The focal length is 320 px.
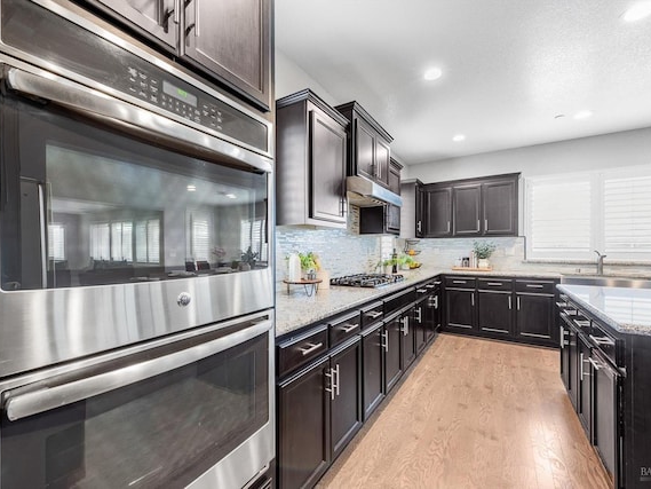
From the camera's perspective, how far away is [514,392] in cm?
291

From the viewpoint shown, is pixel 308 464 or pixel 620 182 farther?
pixel 620 182

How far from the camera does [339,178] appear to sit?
2574 mm

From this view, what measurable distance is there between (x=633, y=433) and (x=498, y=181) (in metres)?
3.92

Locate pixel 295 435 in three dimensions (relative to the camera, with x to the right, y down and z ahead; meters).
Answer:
(-0.14, 0.87, 1.44)

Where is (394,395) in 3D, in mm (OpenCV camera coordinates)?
(594, 1323, 2815)

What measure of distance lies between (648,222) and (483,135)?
2322 millimetres

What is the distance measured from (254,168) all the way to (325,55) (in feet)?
6.28

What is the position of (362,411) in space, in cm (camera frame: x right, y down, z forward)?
(24, 112, 214)

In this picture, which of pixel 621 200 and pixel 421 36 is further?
pixel 621 200

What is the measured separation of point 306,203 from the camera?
6.98ft

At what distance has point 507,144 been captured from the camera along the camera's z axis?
482 cm

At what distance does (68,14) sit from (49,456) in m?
0.89

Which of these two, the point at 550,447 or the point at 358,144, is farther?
the point at 358,144

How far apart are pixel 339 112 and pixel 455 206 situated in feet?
10.4

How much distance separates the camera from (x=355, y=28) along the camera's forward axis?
7.28 feet

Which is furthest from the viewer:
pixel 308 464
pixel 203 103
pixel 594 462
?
pixel 594 462

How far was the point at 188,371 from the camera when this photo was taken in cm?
88

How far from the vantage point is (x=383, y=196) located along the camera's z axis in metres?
3.04

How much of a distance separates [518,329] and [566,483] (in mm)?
2792

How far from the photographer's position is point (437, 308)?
461 cm

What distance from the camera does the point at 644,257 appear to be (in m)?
4.24

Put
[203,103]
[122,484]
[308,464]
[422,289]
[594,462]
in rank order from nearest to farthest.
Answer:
[122,484]
[203,103]
[308,464]
[594,462]
[422,289]
